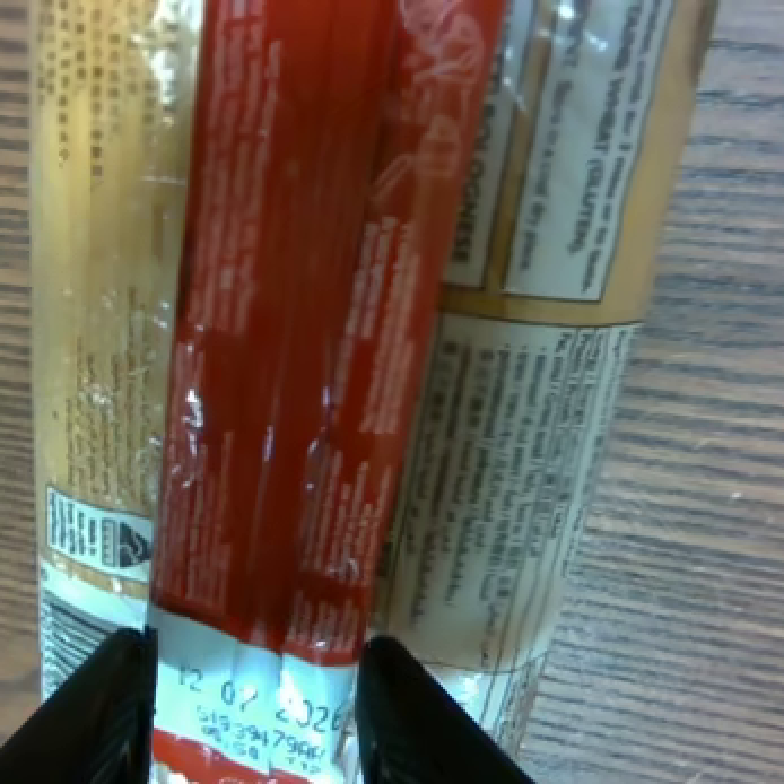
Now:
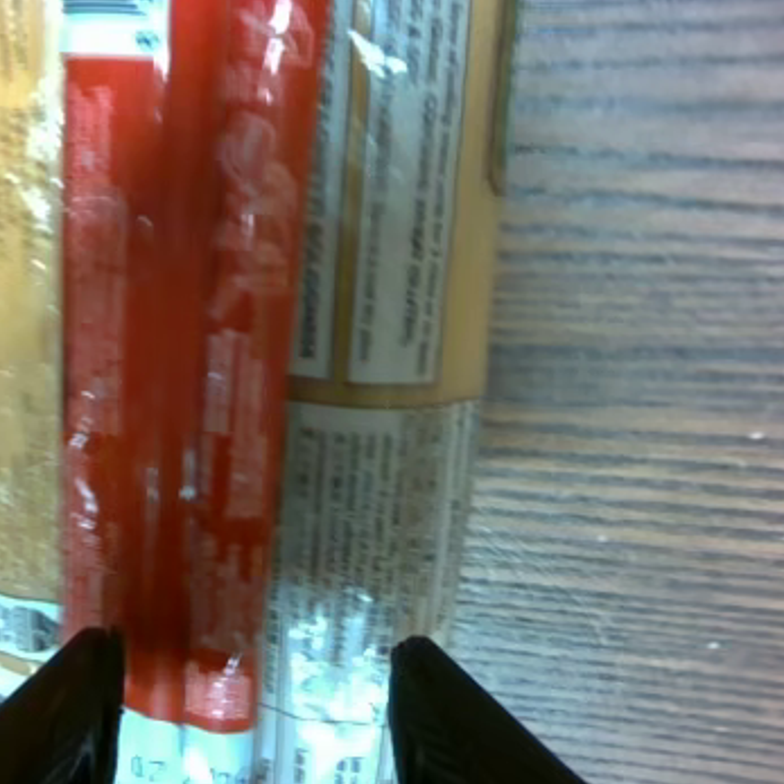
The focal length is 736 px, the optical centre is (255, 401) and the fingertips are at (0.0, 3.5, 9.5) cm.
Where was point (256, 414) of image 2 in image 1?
[406, 316]
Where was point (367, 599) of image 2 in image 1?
[492, 537]
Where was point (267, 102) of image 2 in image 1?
out of view
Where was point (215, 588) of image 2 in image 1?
[335, 510]
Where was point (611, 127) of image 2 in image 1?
out of view
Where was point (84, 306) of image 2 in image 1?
[217, 183]
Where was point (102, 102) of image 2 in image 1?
out of view
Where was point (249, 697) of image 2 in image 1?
[357, 629]
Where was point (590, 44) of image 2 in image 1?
out of view
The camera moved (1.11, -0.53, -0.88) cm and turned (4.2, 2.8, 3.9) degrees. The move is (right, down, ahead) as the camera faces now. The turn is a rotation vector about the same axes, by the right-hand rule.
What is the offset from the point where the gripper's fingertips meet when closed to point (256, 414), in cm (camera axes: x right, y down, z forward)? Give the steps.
In image 1: (406, 316)
Lens distortion: small
Corrected for the turn = (406, 316) rotated by (-4.2, -2.8, -3.9) degrees = (364, 362)
Parallax in x = 364 - 256 = 108 px
Pixels from centre = 364 - 255 = 109 px
Depth = (focal length * move right - pixels from centre * move ahead) / parallax = (736 * 1.11 - 109 * (-0.88)) / 108 = (816.96 - (-95.92)) / 108 = 912.88 / 108 = 8.5 cm
Right of the camera = (x - centre x) * depth / focal length = (256 - 255) * 8.5 / 736 = 0.0 cm
Down from the camera = (y - centre y) * depth / focal length = (414 - 401) * 8.5 / 736 = 0.2 cm
From the fingertips = (right, down, depth) - fingertips = (0.0, 0.2, 8.5) - (0.0, 3.5, 9.5) = (0.0, -3.3, -1.0) cm
Would closing now pinch that exact spot? no
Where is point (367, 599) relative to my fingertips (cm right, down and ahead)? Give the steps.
In image 1: (492, 537)
Lens distortion: small
Corrected for the turn = (492, 537) rotated by (-4.2, -2.8, -3.9) degrees = (467, 576)
Parallax in x = 467 - 367 = 100 px
Pixels from centre = 467 - 255 = 212 px
Depth = (focal length * move right - pixels from centre * move ahead) / parallax = (736 * 1.11 - 212 * (-0.88)) / 100 = (816.96 - (-186.56)) / 100 = 1003.52 / 100 = 10.0 cm
Right of the camera = (x - centre x) * depth / focal length = (367 - 255) * 10.0 / 736 = 1.5 cm
Down from the camera = (y - centre y) * depth / focal length = (599 - 401) * 10.0 / 736 = 2.7 cm
From the fingertips = (right, down, depth) - fingertips = (1.5, 2.7, 10.0) - (0.0, 3.5, 9.5) = (1.5, -0.8, 0.5) cm
Would closing now pinch that exact spot? maybe
